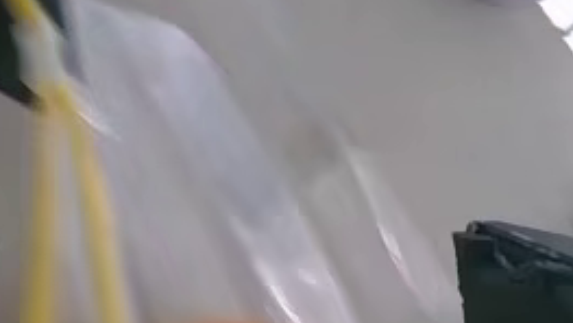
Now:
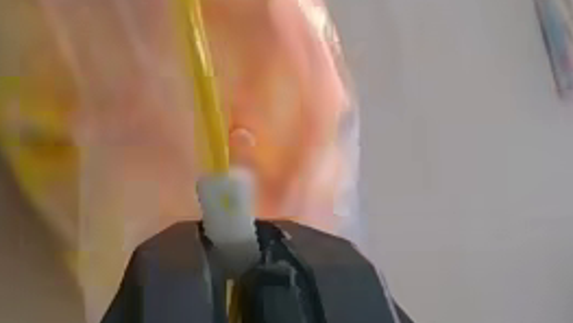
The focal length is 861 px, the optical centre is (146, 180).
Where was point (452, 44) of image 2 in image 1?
out of view
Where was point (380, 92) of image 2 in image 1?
out of view
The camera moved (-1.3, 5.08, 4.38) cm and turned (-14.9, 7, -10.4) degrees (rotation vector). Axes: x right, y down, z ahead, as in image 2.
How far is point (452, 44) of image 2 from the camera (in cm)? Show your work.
Match in image 1: out of view, so can't triangulate
Estimated depth ≈ 33.2 cm
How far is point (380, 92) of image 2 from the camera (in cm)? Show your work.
Match in image 1: out of view, so can't triangulate
Estimated depth ≈ 27.3 cm
